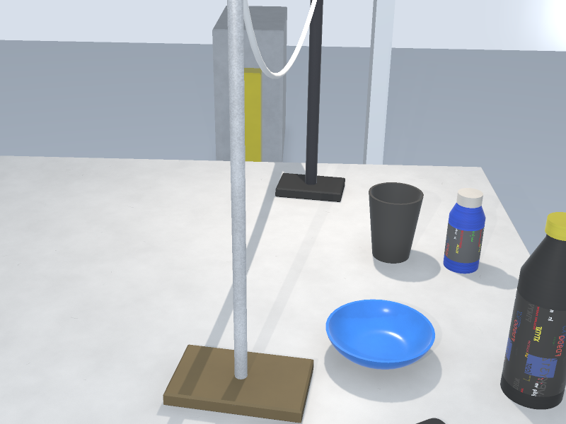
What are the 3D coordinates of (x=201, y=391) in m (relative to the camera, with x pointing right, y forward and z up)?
(-0.075, 0.675, -0.166)

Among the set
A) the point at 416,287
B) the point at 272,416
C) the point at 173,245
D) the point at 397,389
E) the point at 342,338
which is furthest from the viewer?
the point at 173,245

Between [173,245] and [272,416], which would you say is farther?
[173,245]

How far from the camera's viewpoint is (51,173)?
117.1 cm

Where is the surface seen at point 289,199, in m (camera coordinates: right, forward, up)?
(0.009, 1.092, 0.018)

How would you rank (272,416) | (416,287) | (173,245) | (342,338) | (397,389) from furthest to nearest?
(173,245)
(416,287)
(342,338)
(397,389)
(272,416)

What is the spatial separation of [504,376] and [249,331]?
0.265 meters

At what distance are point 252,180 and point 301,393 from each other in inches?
20.91

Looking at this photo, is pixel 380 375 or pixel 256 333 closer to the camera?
pixel 380 375

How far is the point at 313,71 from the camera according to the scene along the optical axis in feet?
3.378

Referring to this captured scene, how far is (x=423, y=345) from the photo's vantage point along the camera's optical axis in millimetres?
744

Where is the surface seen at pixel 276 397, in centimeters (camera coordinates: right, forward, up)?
(-0.5, 66.9, -17.0)

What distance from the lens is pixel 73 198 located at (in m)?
1.085

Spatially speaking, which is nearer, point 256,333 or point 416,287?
point 256,333

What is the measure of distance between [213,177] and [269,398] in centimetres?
55.4

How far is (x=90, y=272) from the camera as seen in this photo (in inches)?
35.22

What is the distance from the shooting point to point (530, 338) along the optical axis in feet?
2.148

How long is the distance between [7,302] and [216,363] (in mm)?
279

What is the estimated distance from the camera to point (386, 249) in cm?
91.4

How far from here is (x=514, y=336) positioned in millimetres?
671

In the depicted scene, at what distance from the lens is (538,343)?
2.140ft

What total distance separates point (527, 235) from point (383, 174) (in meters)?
1.512

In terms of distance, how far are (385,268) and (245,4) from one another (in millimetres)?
441
